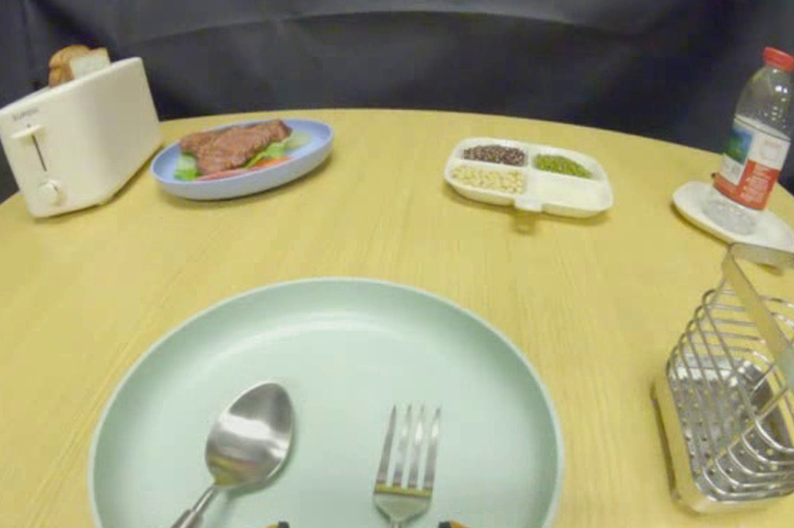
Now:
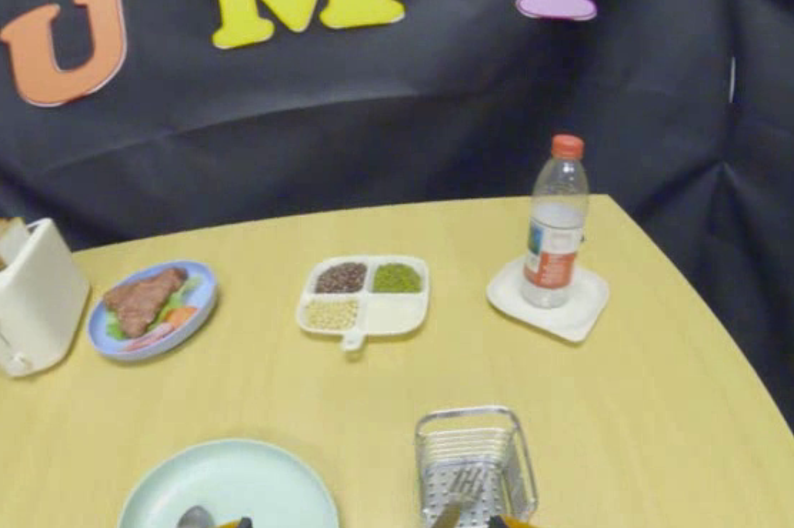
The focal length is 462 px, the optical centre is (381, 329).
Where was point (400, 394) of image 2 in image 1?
[590, 273]
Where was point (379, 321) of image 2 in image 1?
[553, 197]
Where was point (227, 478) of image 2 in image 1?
[334, 340]
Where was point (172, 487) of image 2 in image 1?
[235, 341]
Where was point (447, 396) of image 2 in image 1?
[654, 286]
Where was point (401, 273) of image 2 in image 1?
[568, 165]
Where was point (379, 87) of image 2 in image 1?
[530, 8]
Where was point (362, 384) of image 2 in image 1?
[534, 255]
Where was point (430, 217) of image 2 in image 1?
[579, 136]
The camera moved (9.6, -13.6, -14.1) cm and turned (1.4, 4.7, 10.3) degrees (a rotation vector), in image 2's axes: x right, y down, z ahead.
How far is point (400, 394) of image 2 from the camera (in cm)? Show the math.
Match in image 1: (590, 273)
Lens distortion: too large to triangulate
Estimated depth: about 45.6 cm
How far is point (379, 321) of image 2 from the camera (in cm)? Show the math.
Match in image 1: (553, 197)
Lens distortion: too large to triangulate
Estimated depth: about 52.3 cm
